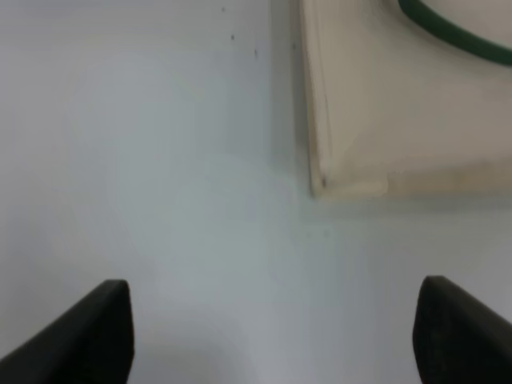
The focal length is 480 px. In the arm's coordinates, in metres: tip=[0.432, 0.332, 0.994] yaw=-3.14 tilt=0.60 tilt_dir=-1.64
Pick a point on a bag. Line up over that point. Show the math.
Bag: pixel (385, 104)
Where the gripper would land: (247, 296)
Gap right in the picture ≈ 0.099 m
Gap up in the picture ≈ 0.138 m
Picture right, in the arm's axes = (cos(yaw), sin(yaw)) = (cos(-3.14), sin(-3.14)) = (-1.000, -0.002)
Picture up, in the arm's axes = (-sin(yaw), cos(yaw)) = (0.002, -1.000)
Move = gap right × picture right + gap up × picture up = 0.099 × (-1.000, -0.002) + 0.138 × (0.002, -1.000) = (-0.099, -0.138) m
Target = tip + move = (0.432, 0.332) + (-0.099, -0.138) = (0.333, 0.194) m
Length of the move = √((-0.099)² + (-0.138)²) = 0.170 m
Lined up to begin with (within 0.02 m)? 0.170 ≥ 0.02, so no
